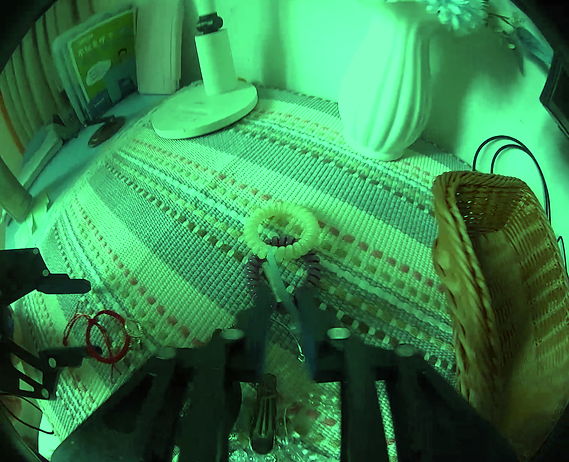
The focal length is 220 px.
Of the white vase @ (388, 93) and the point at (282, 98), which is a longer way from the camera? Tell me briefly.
Farther: the point at (282, 98)
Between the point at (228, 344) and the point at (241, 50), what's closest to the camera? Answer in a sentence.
The nearer one is the point at (228, 344).
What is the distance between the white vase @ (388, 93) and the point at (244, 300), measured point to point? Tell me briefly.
Looks like 7.8 in.
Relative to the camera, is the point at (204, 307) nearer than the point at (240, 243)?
Yes
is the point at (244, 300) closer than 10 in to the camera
Yes
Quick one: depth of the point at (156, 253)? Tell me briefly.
Estimated at 6.3 in.
